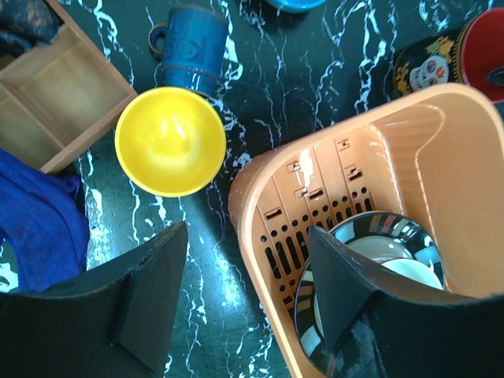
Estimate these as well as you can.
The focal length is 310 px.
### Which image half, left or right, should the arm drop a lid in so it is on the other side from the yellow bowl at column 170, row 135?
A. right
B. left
A. right

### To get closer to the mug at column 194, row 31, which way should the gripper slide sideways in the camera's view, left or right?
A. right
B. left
B. left

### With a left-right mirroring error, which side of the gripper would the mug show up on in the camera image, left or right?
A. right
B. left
A. right

